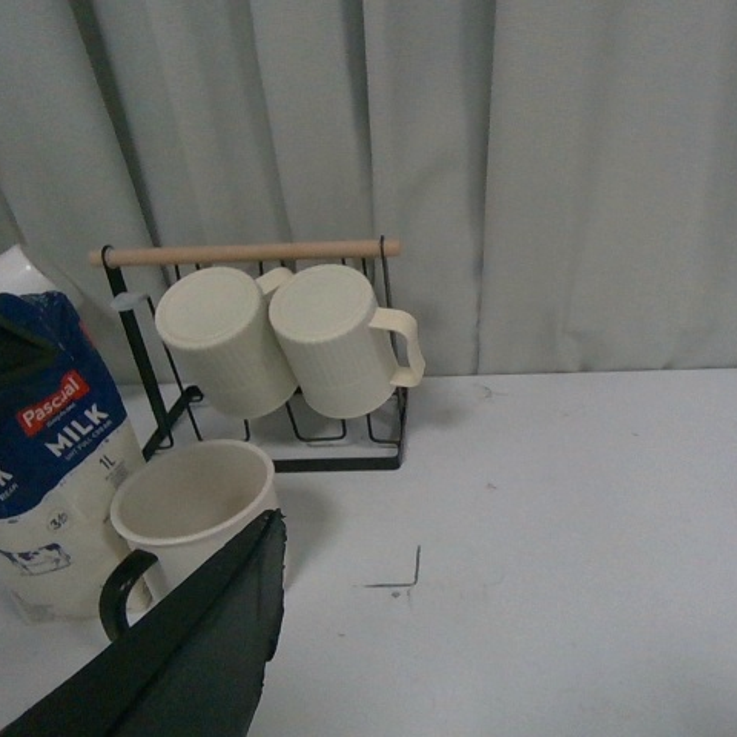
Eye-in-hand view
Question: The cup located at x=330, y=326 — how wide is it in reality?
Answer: About 8.9 centimeters, judging by the image.

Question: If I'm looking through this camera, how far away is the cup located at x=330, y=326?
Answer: It's roughly 41.9 centimeters from the lens.

